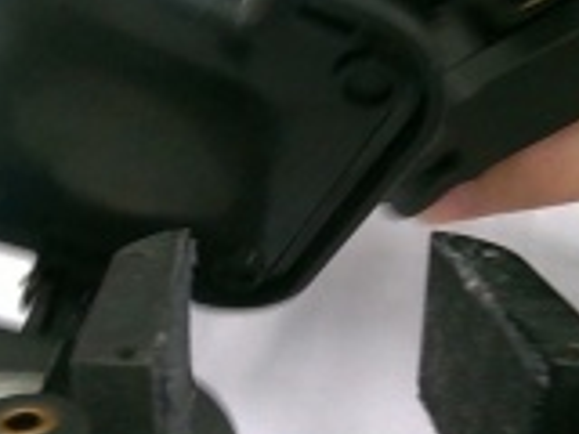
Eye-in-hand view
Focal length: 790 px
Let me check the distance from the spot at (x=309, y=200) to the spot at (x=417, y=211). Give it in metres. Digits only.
0.048

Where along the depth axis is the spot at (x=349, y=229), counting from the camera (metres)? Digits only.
0.133

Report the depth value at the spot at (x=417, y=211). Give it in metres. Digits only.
0.171

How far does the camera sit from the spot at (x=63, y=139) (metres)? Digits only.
0.124

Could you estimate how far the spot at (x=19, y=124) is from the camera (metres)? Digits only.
0.122

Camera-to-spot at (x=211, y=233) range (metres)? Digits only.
0.138

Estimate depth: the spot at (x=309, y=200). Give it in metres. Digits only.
0.130

